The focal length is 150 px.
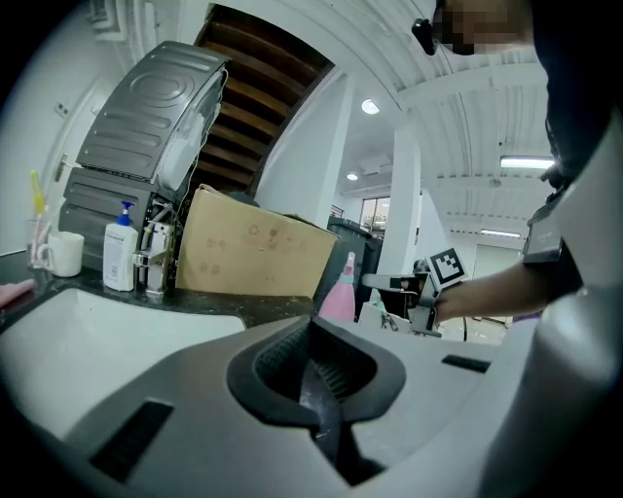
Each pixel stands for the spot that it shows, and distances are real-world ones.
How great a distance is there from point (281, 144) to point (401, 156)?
5.045 ft

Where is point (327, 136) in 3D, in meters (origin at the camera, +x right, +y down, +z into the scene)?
(0.116, -0.778, 0.895)

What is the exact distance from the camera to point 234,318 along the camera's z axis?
0.978 ft

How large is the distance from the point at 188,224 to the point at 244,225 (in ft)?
0.543

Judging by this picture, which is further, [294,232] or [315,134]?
[315,134]

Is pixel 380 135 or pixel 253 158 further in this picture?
pixel 380 135

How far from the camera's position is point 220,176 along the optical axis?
1.686m

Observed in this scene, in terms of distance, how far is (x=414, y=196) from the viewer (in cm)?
118.0

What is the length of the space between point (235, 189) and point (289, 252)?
1961 millimetres

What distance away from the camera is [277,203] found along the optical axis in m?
1.345

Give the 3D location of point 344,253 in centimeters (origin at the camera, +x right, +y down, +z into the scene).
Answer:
(26.1, 5.4, 114.5)

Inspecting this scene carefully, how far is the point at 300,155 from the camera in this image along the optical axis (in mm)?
1189

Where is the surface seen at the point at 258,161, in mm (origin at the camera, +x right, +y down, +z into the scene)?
(-690, -1114, 1716)

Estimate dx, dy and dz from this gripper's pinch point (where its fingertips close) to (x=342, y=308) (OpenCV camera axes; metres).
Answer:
(0.057, 0.078, 0.181)

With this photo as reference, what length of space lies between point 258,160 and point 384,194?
4942 mm

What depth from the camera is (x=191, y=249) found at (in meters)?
0.338

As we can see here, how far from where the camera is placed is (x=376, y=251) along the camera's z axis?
1546 mm

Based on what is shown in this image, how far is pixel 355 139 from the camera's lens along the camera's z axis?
10.891ft

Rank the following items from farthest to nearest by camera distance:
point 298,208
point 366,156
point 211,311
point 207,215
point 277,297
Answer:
1. point 366,156
2. point 298,208
3. point 277,297
4. point 207,215
5. point 211,311

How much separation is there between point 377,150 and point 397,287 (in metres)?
4.499

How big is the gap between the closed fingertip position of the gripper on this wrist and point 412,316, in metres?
0.235

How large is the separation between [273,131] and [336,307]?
1.880 m

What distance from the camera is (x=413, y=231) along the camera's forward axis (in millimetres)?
1207

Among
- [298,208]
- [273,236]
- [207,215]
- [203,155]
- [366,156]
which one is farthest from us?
[366,156]

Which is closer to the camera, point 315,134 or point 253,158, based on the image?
point 315,134

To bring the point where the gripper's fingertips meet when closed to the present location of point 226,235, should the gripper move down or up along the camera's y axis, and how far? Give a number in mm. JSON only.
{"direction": "up", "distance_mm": 83}

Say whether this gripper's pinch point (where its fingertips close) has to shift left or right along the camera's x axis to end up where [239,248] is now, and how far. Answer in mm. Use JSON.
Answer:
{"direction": "left", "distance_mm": 215}
